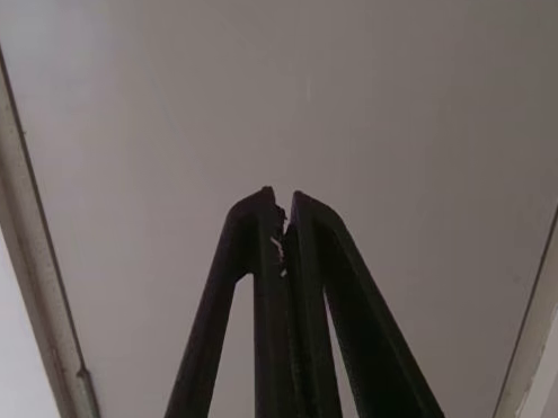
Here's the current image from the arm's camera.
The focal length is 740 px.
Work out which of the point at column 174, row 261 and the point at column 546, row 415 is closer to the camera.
point at column 174, row 261
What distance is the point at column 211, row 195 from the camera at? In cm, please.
69.7
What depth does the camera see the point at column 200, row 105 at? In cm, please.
64.0
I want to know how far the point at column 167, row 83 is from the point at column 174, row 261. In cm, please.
20.3
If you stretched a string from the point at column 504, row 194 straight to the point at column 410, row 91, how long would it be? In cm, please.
14.9
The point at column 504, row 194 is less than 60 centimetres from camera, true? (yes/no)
no
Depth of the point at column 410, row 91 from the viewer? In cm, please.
64.0
